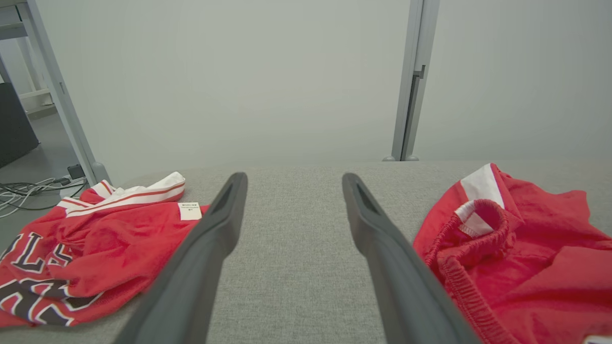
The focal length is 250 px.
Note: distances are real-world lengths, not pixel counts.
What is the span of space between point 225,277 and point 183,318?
0.21 meters

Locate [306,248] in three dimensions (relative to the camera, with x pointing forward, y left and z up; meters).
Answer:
(0.271, -0.001, -0.083)

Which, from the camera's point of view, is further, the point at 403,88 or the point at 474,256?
the point at 403,88

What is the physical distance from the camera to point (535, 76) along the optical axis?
639 millimetres

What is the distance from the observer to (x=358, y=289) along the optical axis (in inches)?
8.92

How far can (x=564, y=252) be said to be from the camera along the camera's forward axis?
19.2 cm

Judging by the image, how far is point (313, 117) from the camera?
0.71m

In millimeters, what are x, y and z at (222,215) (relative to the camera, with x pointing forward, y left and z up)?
(79, 27, -14)

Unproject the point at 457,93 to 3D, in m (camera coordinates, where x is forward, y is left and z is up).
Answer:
(0.672, -0.417, 0.217)

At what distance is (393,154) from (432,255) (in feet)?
1.95

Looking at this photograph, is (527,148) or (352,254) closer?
(352,254)

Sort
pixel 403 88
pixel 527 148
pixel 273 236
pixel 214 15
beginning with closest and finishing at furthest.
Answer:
pixel 273 236, pixel 214 15, pixel 403 88, pixel 527 148

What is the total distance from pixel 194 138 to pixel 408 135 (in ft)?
2.15

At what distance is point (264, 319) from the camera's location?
0.681 feet

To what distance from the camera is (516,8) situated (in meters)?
0.57

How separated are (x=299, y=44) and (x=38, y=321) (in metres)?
0.66

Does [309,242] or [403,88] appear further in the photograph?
[403,88]

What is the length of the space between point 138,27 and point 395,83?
2.297 feet

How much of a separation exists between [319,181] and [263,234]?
14.5 cm

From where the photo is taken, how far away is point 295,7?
58.6 centimetres

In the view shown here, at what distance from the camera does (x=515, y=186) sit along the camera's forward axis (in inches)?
10.64

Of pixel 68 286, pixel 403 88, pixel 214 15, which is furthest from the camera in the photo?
pixel 403 88

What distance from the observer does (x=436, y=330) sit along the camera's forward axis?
5.2cm
